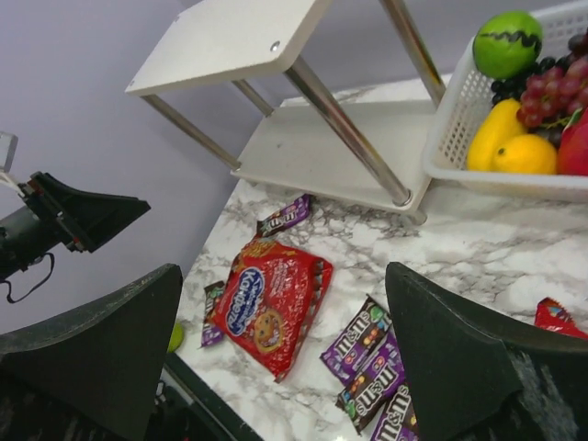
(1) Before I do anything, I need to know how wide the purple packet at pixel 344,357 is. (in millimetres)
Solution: 48 mm
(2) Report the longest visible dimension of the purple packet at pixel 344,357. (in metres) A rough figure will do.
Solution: 0.12 m
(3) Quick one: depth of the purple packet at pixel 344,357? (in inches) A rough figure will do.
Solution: 20 in
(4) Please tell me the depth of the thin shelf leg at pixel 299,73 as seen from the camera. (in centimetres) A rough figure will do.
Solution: 35 cm
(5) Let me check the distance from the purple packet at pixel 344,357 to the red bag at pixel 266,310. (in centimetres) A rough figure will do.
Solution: 16 cm
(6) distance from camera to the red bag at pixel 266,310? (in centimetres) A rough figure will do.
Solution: 61 cm
